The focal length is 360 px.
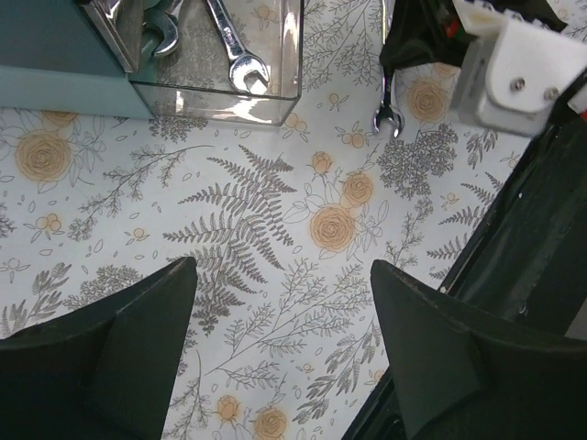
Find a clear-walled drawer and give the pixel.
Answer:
(211, 104)

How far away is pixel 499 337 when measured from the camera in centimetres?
7.0

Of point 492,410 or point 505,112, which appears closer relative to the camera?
point 492,410

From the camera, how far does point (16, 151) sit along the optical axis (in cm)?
27.2

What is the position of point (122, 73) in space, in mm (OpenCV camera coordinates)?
(-91, -83, 199)

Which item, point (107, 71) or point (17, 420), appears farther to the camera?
point (107, 71)

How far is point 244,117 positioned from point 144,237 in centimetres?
12.4

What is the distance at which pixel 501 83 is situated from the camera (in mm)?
163

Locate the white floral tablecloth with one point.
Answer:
(257,230)

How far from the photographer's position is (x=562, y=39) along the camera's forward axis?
15.7 centimetres

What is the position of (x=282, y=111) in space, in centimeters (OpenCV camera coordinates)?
(-0.3, -8.1, 26.0)

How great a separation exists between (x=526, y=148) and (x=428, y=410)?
33.9cm

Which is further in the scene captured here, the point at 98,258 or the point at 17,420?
the point at 98,258

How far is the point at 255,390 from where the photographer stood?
0.299 metres

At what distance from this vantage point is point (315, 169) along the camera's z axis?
1.014ft

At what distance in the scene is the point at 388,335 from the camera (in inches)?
4.95

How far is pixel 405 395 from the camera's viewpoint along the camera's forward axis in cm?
10.8

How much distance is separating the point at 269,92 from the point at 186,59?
7.2 centimetres

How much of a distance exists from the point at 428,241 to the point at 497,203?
79 millimetres
